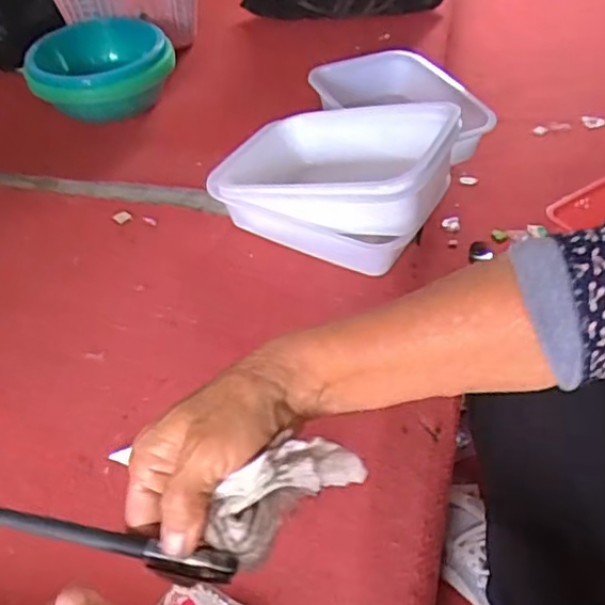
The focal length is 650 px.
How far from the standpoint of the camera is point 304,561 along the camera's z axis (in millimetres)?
581

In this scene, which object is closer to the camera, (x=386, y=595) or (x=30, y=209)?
(x=386, y=595)

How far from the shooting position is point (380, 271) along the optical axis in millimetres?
804

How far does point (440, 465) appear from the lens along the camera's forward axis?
0.675 m

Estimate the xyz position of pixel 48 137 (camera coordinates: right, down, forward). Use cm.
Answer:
(-41.2, -27.2, 108.4)

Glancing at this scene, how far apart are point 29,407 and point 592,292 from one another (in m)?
0.593

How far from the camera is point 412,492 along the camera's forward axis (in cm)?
63.7

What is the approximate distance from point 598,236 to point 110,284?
64.3 cm

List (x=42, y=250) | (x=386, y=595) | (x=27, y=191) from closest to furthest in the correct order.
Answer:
(x=386, y=595) < (x=42, y=250) < (x=27, y=191)

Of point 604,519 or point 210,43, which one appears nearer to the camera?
point 604,519

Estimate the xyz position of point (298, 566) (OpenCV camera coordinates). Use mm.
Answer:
(-2, 228, 578)

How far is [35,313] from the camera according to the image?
2.663 ft

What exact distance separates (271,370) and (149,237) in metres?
0.594

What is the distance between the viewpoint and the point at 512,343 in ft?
1.102

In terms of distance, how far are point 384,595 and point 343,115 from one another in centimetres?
61.2

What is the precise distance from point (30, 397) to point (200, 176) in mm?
441

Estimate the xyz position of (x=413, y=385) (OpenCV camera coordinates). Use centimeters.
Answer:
(6.2, 4.6, 35.9)

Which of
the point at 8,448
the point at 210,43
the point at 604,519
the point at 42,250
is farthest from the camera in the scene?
the point at 210,43

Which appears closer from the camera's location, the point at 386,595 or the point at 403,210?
the point at 386,595

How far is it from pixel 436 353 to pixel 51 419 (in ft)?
1.601

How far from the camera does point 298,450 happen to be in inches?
13.73

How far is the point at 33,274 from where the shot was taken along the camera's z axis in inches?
34.04

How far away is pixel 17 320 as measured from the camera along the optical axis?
0.801m
